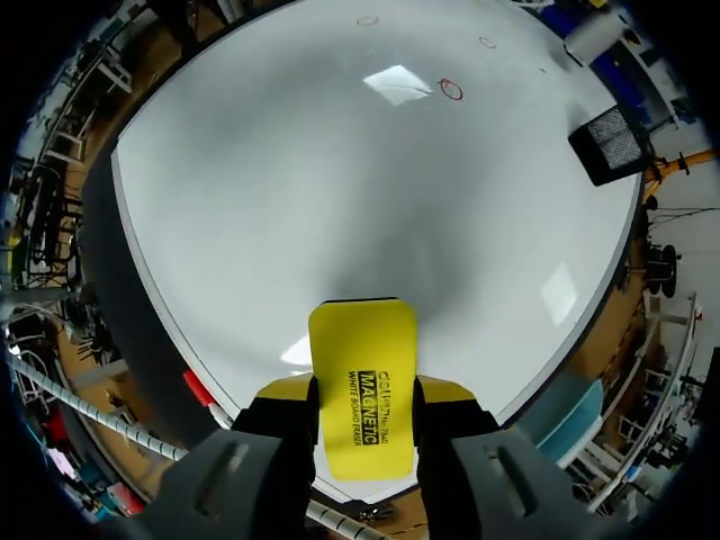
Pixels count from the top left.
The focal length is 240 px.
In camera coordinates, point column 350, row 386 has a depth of 9.3 centimetres.
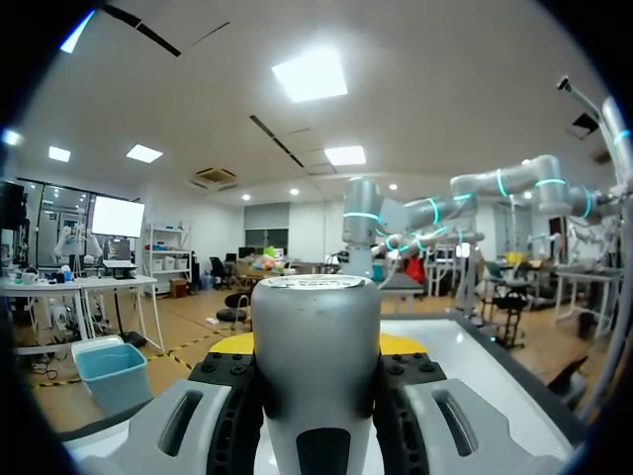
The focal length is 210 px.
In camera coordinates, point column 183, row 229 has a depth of 422.1 centimetres.
